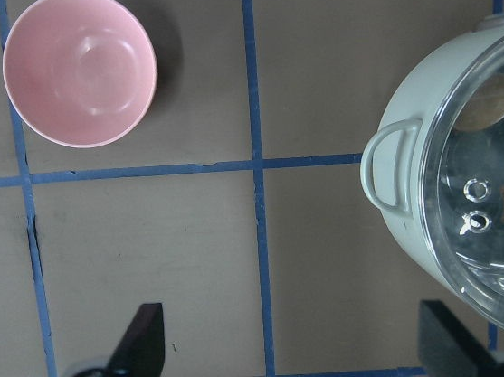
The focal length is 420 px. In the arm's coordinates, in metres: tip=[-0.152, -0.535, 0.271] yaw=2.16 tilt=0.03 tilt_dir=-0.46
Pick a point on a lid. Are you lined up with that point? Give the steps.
Lid: pixel (481, 175)
Spot straight below the gripper: (274, 186)
Gap right in the picture ≈ 0.189 m
Gap up in the picture ≈ 0.015 m
Picture right, in the arm's axes = (cos(yaw), sin(yaw)) = (cos(2.16), sin(2.16)) = (-0.556, 0.831)
Picture up, in the arm's axes = (-sin(yaw), cos(yaw)) = (-0.831, -0.556)
Move = gap right × picture right + gap up × picture up = 0.189 × (-0.556, 0.831) + 0.015 × (-0.831, -0.556) = (-0.118, 0.149) m
New position = tip + move = (-0.152, -0.535) + (-0.118, 0.149) = (-0.270, -0.386) m
Length of the move = √((-0.118)² + 0.149²) = 0.190 m
Lined up (within 0.02 m)? 0.190 ≥ 0.02, so no
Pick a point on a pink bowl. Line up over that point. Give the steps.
Pink bowl: pixel (79, 67)
Spot straight below the gripper: (274, 186)
Gap right in the picture ≈ -0.190 m
Gap up in the picture ≈ 0.122 m
Picture right, in the arm's axes = (cos(yaw), sin(yaw)) = (cos(2.16), sin(2.16)) = (-0.556, 0.831)
Picture up, in the arm's axes = (-sin(yaw), cos(yaw)) = (-0.831, -0.556)
Move = gap right × picture right + gap up × picture up = -0.190 × (-0.556, 0.831) + 0.122 × (-0.831, -0.556) = (0.004, -0.226) m
New position = tip + move = (-0.152, -0.535) + (0.004, -0.226) = (-0.148, -0.761) m
Length of the move = √(0.004² + (-0.226)²) = 0.226 m
Lined up to begin with (within 0.02 m)? 0.226 ≥ 0.02, so no
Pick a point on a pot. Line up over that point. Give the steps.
Pot: pixel (451, 168)
Spot straight below the gripper: (274, 186)
Gap right in the picture ≈ 0.161 m
Gap up in the picture ≈ 0.022 m
Picture right, in the arm's axes = (cos(yaw), sin(yaw)) = (cos(2.16), sin(2.16)) = (-0.556, 0.831)
Picture up, in the arm's axes = (-sin(yaw), cos(yaw)) = (-0.831, -0.556)
Move = gap right × picture right + gap up × picture up = 0.161 × (-0.556, 0.831) + 0.022 × (-0.831, -0.556) = (-0.108, 0.122) m
New position = tip + move = (-0.152, -0.535) + (-0.108, 0.122) = (-0.260, -0.413) m
Length of the move = √((-0.108)² + 0.122²) = 0.163 m
Lined up to begin with (within 0.02 m)? 0.163 ≥ 0.02, so no
